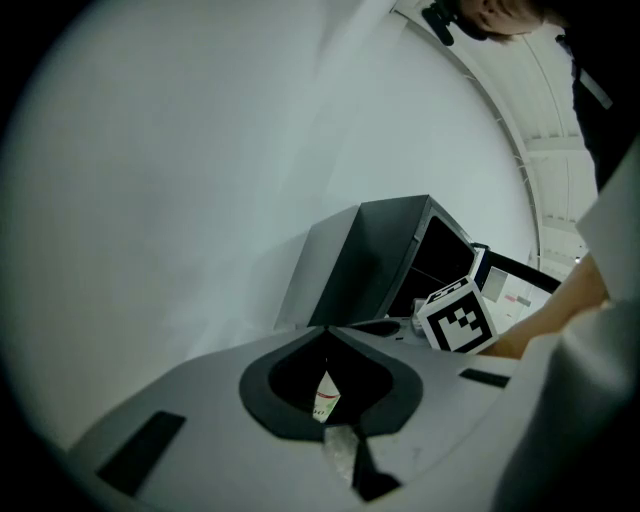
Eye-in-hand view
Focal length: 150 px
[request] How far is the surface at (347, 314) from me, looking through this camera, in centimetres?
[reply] 46.1cm.
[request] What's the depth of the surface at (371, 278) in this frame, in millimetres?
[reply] 413mm.
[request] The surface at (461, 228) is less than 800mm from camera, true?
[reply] Yes.
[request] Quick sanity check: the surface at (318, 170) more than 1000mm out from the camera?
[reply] No.
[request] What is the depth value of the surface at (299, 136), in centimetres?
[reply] 45.0cm.
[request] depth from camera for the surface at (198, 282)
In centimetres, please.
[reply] 45.1cm.
